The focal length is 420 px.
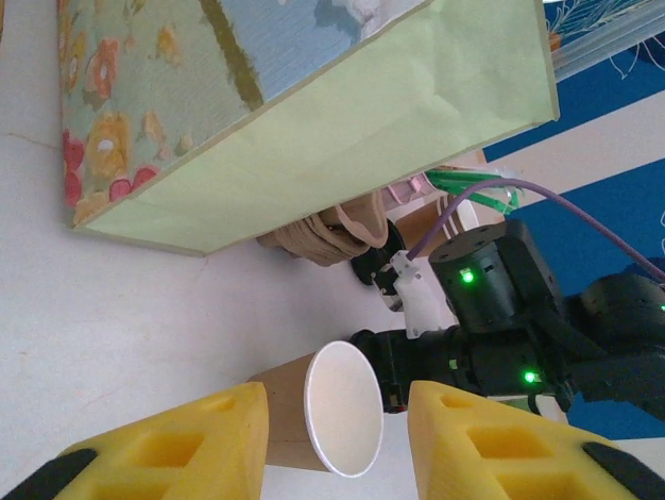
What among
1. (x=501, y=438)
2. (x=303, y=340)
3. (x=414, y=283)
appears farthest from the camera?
(x=303, y=340)

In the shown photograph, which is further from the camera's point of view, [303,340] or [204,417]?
[303,340]

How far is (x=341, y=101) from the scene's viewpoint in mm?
198

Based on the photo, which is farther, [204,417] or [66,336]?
[66,336]

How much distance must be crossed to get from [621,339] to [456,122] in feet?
0.539

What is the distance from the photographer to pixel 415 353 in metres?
0.349

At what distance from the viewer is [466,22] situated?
0.174m

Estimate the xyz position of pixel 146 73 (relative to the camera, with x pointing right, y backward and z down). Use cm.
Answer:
(-9.9, -22.0, -9.4)

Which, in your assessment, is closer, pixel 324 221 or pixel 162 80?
pixel 162 80

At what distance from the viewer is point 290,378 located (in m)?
0.276

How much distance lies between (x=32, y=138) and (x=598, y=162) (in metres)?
0.819

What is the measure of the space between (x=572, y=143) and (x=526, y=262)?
0.616 metres

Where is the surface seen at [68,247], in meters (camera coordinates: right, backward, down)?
(-0.163, -0.256, -0.002)

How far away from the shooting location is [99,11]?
249 millimetres

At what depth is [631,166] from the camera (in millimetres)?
707

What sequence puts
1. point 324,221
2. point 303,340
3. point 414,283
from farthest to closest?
point 303,340 > point 414,283 > point 324,221

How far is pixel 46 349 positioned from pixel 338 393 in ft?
0.604

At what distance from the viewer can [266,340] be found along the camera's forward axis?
1.210 ft

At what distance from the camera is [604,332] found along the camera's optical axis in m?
0.257

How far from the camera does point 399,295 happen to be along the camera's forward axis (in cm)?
37.4

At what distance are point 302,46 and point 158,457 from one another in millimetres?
164

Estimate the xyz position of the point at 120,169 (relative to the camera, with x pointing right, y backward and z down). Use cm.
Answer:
(-11.7, -22.8, -4.4)

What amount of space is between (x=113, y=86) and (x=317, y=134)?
12.3 centimetres
